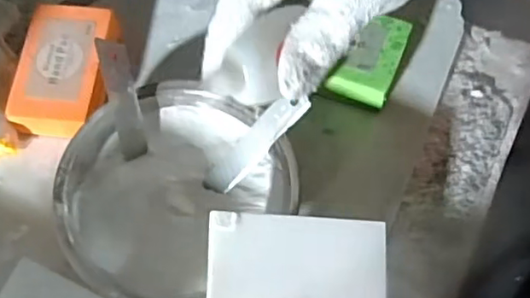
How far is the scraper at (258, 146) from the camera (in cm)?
38.7
